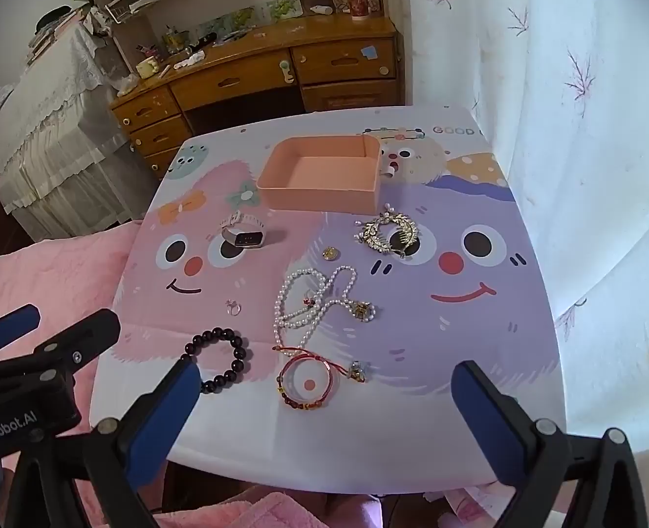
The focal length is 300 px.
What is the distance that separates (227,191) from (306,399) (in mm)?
372

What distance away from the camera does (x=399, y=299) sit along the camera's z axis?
34.4cm

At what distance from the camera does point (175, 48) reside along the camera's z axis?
108.3 cm

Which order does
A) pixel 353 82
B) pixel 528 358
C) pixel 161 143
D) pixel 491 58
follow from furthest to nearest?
pixel 161 143, pixel 353 82, pixel 491 58, pixel 528 358

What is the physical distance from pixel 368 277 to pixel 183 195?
39.2 cm

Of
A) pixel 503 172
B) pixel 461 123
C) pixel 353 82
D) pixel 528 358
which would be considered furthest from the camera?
pixel 353 82

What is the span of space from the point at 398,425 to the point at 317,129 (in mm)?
525

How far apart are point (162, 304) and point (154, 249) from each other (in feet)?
0.40

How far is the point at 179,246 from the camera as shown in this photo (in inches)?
17.96

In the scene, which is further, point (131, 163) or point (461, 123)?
point (131, 163)

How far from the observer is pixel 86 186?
1178mm

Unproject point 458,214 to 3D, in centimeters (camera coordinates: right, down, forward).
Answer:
(19.1, -7.1, 39.2)

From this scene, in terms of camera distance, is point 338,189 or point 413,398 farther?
point 338,189

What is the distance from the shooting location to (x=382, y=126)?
1.726 ft

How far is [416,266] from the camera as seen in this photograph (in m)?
0.36

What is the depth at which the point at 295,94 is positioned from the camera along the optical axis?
40.90 inches

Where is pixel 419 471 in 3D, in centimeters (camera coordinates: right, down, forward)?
(9.7, 21.0, 24.0)

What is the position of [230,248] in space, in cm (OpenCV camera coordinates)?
(-13.9, -2.3, 43.1)

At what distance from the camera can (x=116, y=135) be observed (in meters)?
1.08

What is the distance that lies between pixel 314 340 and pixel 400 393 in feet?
0.37

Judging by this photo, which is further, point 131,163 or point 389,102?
point 131,163

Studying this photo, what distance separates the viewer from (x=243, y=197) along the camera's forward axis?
1.589 ft

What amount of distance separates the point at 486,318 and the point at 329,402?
0.674 feet
